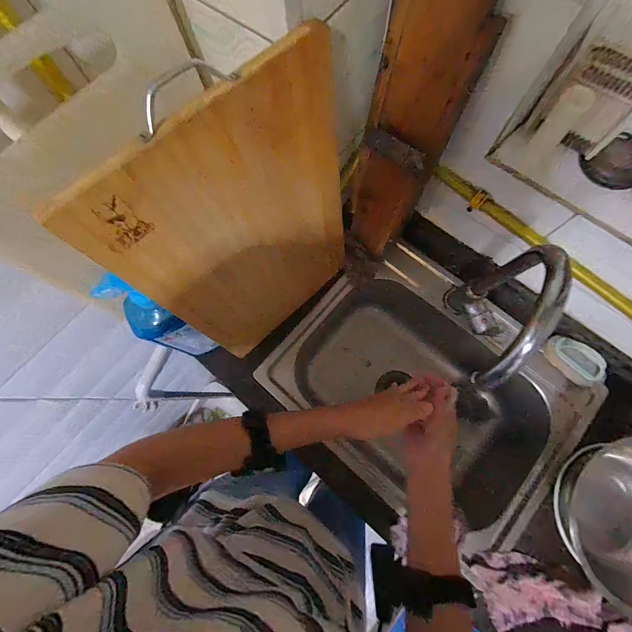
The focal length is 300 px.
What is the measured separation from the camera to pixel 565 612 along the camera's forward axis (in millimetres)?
472

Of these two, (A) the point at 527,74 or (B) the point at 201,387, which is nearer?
(A) the point at 527,74

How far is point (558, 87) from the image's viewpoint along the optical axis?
1.251ft

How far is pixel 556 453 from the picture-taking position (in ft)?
1.829

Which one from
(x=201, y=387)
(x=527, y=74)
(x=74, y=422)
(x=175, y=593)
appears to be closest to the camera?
(x=175, y=593)

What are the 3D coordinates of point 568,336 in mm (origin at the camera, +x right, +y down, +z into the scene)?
(473, 39, 568)

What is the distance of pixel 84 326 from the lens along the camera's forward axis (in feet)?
1.830

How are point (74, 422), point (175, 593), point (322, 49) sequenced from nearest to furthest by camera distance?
point (175, 593) → point (322, 49) → point (74, 422)

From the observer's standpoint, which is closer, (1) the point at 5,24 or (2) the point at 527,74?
(1) the point at 5,24

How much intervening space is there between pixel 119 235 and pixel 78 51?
20.5 centimetres

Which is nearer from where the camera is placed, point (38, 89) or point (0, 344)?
point (38, 89)

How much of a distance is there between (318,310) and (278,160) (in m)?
0.351

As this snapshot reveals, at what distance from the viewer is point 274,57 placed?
0.846 ft

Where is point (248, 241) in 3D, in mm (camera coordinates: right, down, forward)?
(-86, -95, 391)

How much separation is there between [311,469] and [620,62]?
0.696 m

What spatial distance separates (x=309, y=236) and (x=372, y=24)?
0.856 ft

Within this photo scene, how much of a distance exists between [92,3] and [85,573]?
0.463 meters

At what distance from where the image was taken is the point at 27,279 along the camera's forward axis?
435 mm

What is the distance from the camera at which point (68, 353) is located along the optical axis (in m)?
0.568

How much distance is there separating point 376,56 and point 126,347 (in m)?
0.707

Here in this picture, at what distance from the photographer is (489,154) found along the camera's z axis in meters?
0.443

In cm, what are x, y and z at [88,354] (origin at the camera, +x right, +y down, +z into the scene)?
(-45.5, 7.7, 61.0)

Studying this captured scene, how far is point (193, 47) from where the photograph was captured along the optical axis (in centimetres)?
34.0
